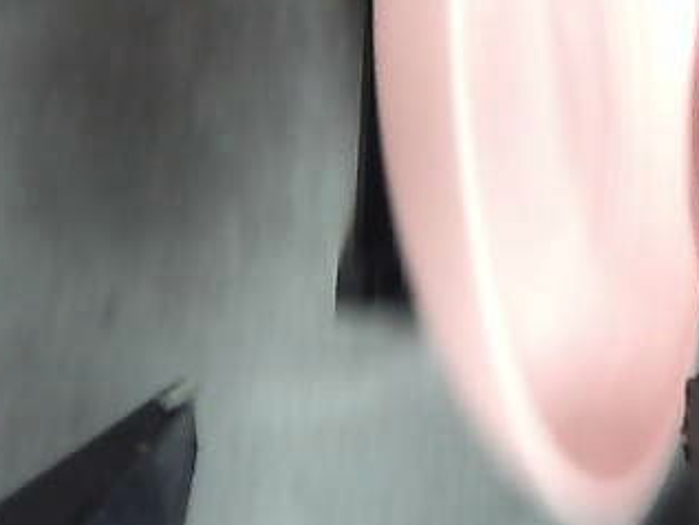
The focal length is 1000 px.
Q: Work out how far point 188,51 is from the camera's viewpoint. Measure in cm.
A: 29.2 cm.
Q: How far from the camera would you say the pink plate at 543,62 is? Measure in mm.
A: 250 mm.
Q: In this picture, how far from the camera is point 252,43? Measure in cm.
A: 29.7 cm.
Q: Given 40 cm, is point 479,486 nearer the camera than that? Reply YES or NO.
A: YES.
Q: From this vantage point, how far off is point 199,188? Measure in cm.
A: 29.2 cm.
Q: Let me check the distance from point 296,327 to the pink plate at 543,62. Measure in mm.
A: 107 mm.
